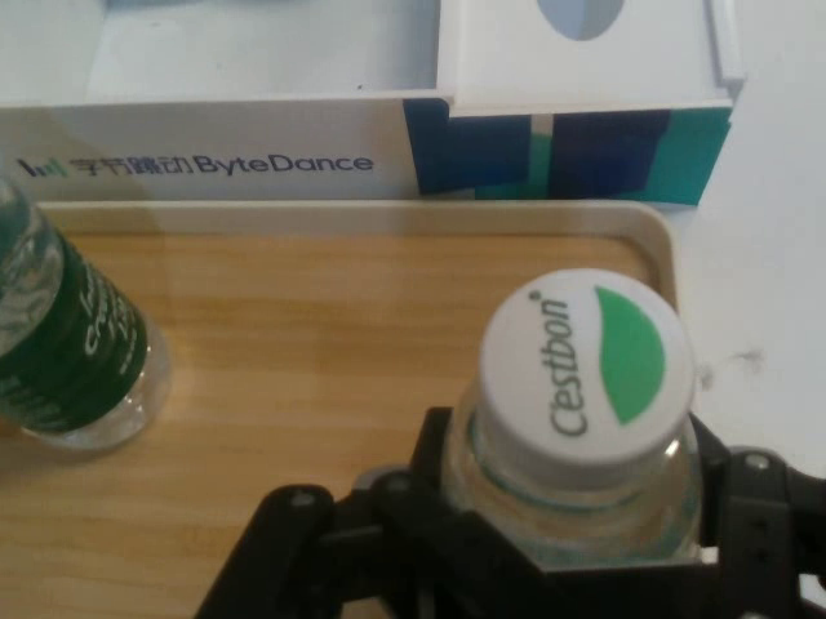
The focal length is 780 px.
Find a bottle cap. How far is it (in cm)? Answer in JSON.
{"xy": [586, 364], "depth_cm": 12.7}
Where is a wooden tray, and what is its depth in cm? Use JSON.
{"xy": [316, 344], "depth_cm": 32.9}
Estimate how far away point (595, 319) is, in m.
0.133
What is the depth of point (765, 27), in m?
0.381
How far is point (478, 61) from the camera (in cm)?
30.3
